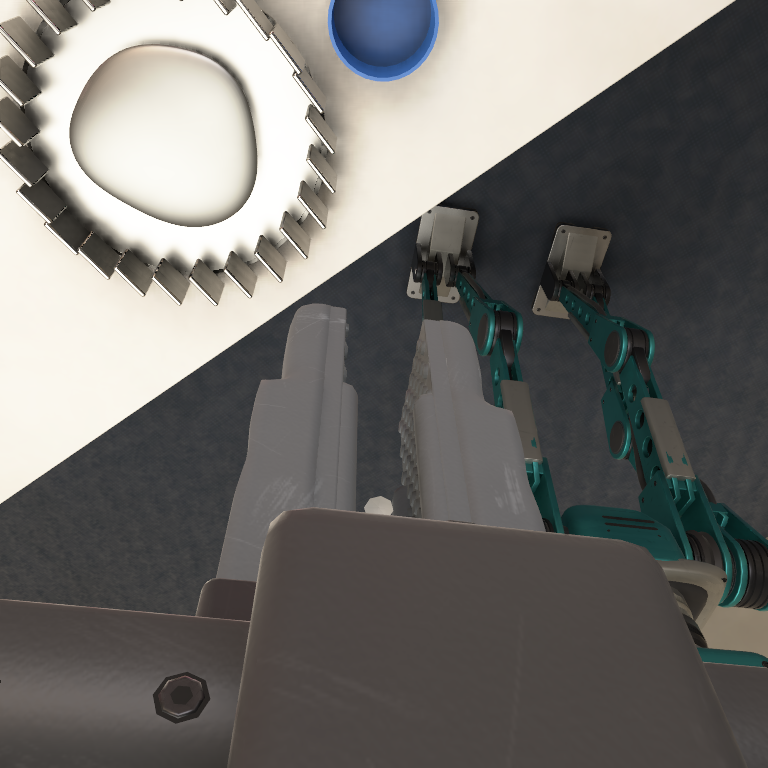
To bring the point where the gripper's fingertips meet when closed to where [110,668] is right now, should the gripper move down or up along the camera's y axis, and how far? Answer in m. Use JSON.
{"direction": "down", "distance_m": 0.029}

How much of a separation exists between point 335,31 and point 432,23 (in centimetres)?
8.3

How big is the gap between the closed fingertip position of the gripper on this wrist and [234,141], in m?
0.567

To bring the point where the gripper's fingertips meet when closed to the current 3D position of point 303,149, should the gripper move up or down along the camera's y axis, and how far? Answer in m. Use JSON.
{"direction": "up", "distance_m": 0.217}

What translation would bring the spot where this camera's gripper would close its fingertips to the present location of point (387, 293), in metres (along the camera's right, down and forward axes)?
(0.010, -0.192, 1.432)

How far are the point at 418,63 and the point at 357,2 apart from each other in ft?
0.258

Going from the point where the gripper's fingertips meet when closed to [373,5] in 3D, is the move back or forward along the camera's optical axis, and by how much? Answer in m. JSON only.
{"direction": "forward", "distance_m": 0.469}

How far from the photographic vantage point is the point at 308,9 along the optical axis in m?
0.631

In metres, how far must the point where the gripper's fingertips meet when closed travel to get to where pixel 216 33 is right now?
0.578

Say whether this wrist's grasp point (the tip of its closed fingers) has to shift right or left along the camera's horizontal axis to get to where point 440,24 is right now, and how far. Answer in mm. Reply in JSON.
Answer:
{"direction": "right", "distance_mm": 51}

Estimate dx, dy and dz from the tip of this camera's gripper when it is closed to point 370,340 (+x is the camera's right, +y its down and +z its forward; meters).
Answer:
(-0.028, -0.095, 1.498)

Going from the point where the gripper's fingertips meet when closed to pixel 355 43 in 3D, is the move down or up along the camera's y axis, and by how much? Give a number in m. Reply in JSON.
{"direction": "up", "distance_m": 0.295}

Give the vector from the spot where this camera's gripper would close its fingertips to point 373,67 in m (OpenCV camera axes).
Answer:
(-0.007, -0.276, 0.490)

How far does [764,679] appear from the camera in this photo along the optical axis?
7.6cm

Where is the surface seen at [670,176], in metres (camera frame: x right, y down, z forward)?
(0.567, -0.411, 1.456)

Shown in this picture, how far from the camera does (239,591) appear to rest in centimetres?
8.5

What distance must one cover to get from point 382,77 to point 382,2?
6.8 cm

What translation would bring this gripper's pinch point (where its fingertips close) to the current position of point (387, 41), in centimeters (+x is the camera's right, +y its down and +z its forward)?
(0.5, -29.6, 48.5)

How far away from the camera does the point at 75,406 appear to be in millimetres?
861

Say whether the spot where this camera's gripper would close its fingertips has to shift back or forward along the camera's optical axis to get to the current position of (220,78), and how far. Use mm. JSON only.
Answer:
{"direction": "forward", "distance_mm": 478}
